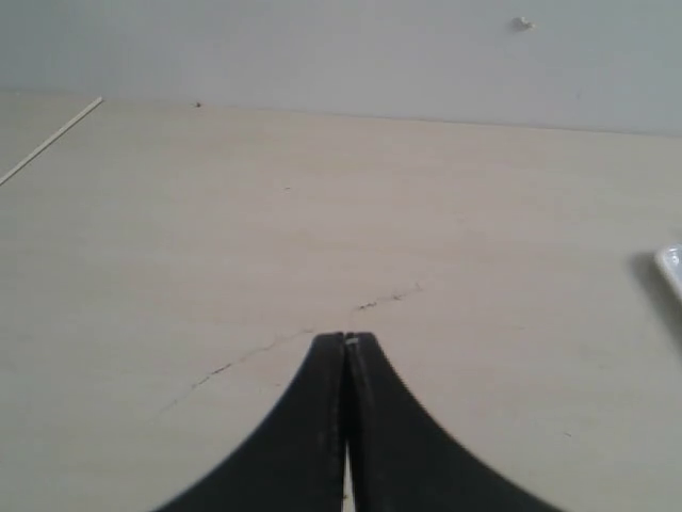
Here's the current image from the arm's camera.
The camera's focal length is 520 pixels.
From where the picture was taken, the point at x=383, y=269 is about 41.6 centimeters away.
The scene depth at the point at x=104, y=62 is 63.7 centimeters.
Measured from the camera, the point at x=263, y=142 is 59.3 centimeters away.
The distance from the camera to the point at x=228, y=44 comes out to 61.5 centimeters.
Along the camera's viewing axis, the point at x=601, y=197 is 52.2 centimeters out.
In the depth comparison of the point at x=417, y=157 and the point at x=226, y=269, the closer one is the point at x=226, y=269.
